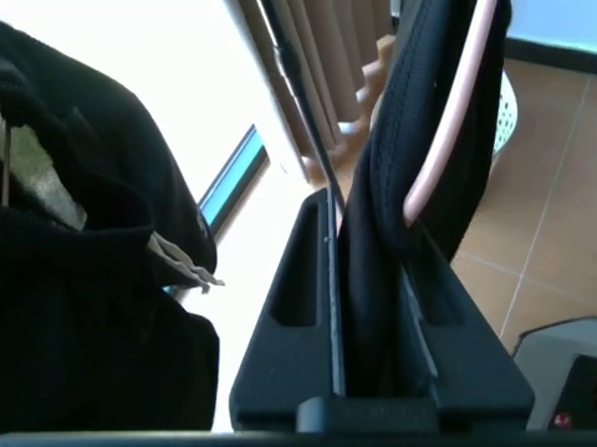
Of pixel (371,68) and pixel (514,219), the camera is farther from pixel (371,68).
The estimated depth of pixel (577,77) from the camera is 1.37 m.
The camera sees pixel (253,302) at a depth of 1.38 m.
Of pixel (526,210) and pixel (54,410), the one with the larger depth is pixel (526,210).
